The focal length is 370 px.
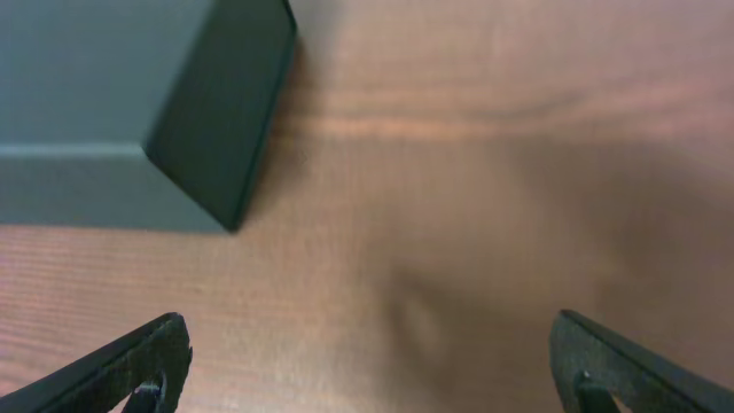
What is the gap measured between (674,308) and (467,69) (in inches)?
6.63

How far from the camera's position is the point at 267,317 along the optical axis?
0.185m

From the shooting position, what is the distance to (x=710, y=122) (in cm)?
19.2

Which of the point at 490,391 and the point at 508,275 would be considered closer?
the point at 490,391

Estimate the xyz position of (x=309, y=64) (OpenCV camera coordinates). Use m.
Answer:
(-0.040, -0.102, 0.270)

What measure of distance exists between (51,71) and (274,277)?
0.145m

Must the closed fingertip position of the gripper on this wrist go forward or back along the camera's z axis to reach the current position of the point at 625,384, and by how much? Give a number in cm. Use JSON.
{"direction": "back", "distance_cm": 2.6}

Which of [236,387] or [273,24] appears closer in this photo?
[236,387]

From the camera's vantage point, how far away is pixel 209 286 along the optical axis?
0.652 feet

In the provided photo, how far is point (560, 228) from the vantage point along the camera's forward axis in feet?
0.587

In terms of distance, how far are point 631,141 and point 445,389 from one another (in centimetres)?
15.9

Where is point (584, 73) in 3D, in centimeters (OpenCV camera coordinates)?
(13.2, -7.8, 22.1)

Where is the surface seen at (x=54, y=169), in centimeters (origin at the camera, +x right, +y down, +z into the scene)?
(-13.8, -1.6, 16.5)

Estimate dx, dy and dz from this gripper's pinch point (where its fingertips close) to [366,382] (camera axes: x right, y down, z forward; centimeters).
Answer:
(0.1, 4.3, 6.7)

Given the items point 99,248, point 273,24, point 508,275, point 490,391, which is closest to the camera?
point 490,391

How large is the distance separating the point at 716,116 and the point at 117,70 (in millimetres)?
296

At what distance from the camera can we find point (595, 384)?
0.080 meters

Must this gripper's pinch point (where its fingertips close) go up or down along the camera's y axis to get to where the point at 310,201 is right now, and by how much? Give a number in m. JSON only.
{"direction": "up", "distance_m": 0.037}

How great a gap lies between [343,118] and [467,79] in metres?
0.082

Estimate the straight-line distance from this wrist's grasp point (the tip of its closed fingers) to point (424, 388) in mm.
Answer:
80

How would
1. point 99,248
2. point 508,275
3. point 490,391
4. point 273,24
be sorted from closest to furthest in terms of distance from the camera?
point 490,391 < point 508,275 < point 99,248 < point 273,24

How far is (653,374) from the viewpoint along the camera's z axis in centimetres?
6.3

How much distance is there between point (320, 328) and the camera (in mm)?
177

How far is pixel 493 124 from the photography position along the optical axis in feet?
0.708

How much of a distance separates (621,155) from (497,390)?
0.135 metres

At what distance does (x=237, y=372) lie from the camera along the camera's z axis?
0.571 ft

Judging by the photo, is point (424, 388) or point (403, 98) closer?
point (424, 388)
